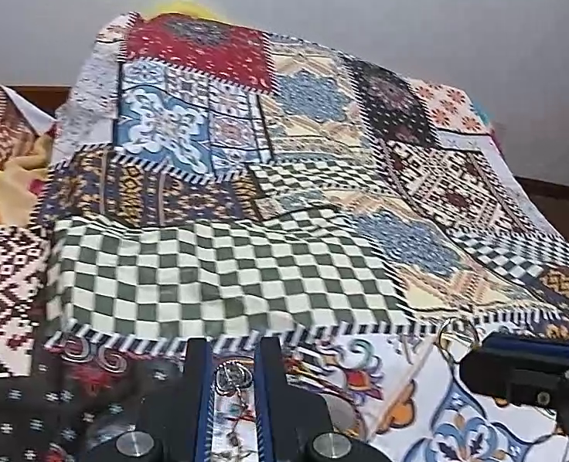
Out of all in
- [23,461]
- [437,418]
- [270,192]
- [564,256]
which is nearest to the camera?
[23,461]

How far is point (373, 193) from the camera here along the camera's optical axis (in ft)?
1.772

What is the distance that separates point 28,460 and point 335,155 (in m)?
0.545

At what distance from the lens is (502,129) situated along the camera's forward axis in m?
1.803

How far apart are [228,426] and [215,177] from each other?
38.2 cm

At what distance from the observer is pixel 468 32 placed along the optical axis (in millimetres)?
1519

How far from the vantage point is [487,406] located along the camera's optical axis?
298 mm

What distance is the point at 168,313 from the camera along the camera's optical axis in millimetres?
306

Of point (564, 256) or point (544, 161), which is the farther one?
point (544, 161)

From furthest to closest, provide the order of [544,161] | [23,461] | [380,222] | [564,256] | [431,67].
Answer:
[544,161] > [431,67] > [564,256] > [380,222] > [23,461]

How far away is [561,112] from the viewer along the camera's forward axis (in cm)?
178.2

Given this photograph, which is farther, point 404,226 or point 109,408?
point 404,226

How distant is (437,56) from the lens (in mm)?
1569

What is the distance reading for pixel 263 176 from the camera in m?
0.572

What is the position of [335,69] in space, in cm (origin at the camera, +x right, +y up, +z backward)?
(9.4, 28.4, -80.1)

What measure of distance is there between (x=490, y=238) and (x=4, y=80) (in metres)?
1.534

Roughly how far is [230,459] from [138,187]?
360mm

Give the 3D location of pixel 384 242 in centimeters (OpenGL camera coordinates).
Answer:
(8.8, -1.0, -41.3)

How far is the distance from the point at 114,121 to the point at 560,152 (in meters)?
2.055

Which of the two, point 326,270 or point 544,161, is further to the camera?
point 544,161

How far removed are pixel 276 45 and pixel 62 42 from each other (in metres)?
0.917

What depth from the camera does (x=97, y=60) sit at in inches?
25.07

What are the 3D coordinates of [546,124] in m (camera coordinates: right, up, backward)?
(1.153, 0.457, -1.814)
